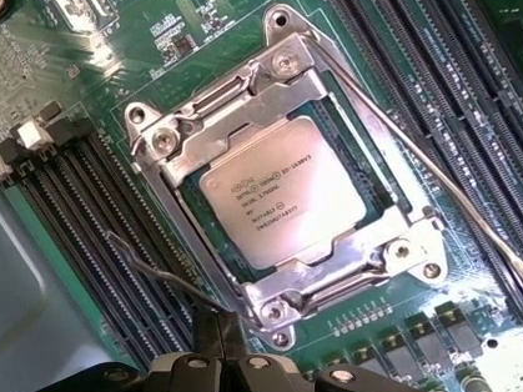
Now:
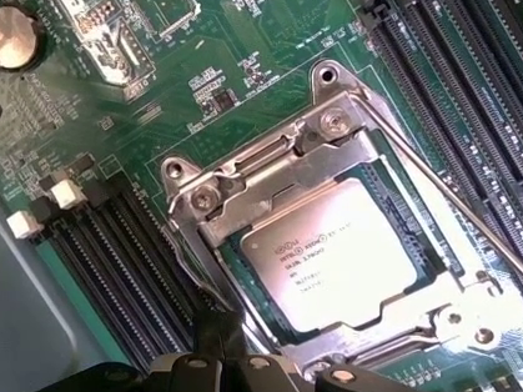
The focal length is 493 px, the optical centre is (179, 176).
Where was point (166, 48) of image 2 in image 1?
out of view
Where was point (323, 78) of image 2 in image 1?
[277, 22]
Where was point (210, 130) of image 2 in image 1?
[170, 75]
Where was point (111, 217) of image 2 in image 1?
[78, 162]
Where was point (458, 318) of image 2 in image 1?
[406, 252]
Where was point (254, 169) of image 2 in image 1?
[211, 109]
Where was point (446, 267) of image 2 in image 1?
[393, 202]
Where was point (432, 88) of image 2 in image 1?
[378, 29]
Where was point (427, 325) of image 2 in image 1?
[378, 261]
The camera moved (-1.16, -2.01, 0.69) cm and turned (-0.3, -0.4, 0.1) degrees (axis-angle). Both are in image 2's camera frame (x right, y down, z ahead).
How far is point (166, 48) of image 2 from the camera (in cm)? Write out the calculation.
Same point in image 1: out of view, so can't triangulate
Estimated depth ≈ 15.7 cm
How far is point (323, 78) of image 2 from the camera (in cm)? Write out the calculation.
Same point in image 1: (277, 22)
Lens distortion: small
Corrected for the turn = (277, 22) rotated by (0.3, 0.4, -0.1) degrees = (280, 19)
Shift in y = 19 − 78 = -59 px
Pixels from centre = 19 − 176 = -157 px
Depth = (focal length × move down − pixels from centre × move ahead) / shift = (493 × (-2.01) − (-157) × 0.69) / (-59) = (-990.93 − (-108.33)) / (-59) = -882.6 / (-59) = 15.0 cm
